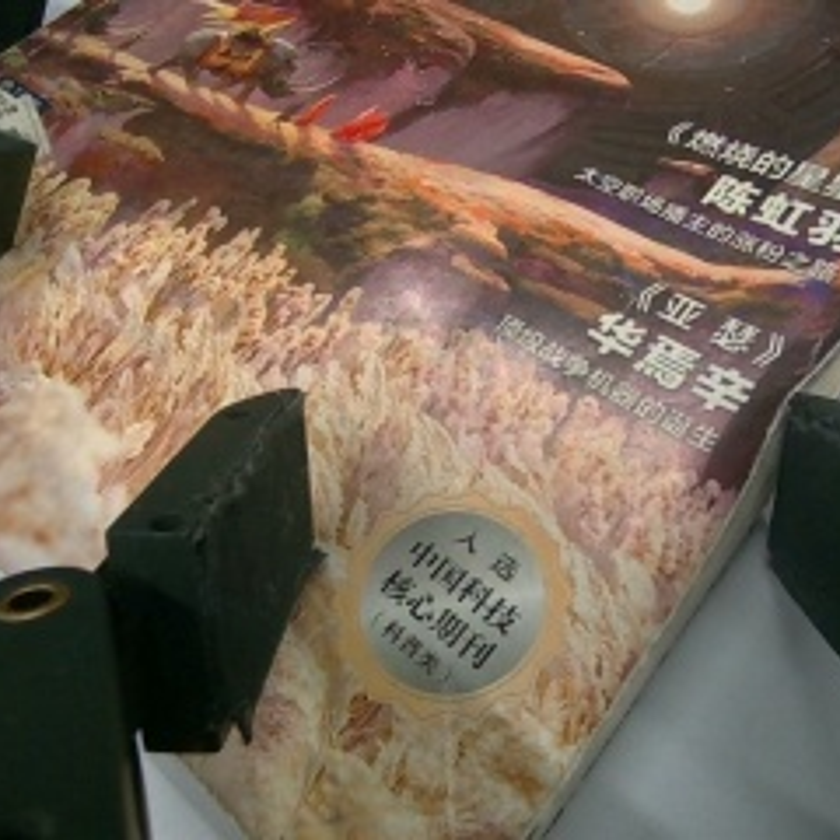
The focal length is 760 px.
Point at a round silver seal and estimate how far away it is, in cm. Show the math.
Location: (456, 586)
Opposite edges: (362, 603), (544, 603)
Size in pixels = 544 - 362 = 182 px
True size ~ 2.5 cm
Depth = focal length * true size / size in pixels = 760 * 2.5 / 182 = 10.4 cm
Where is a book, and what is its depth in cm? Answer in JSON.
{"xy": [544, 225], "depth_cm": 12.7}
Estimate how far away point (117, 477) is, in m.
0.106
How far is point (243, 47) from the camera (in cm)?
15.9
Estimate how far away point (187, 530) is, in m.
0.061
